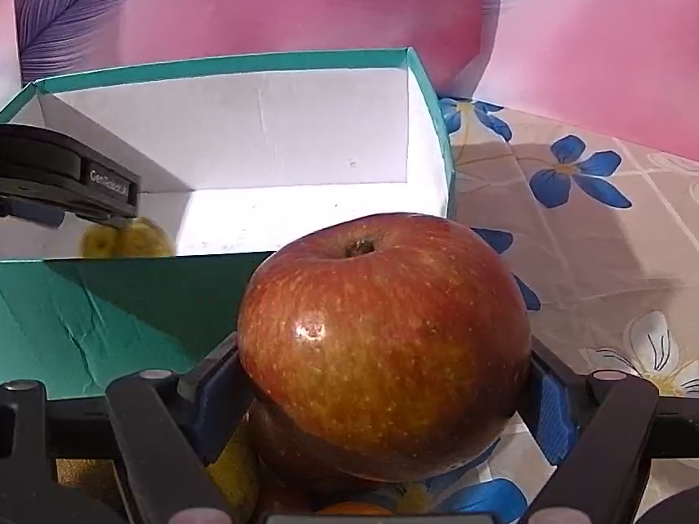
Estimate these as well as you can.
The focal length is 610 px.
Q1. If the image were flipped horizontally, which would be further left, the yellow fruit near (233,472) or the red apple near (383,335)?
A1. the red apple

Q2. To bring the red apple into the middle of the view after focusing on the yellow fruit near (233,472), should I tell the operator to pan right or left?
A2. right

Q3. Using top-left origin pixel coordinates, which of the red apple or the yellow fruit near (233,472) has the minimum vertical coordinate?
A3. the red apple

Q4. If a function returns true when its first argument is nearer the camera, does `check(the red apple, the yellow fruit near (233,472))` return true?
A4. yes

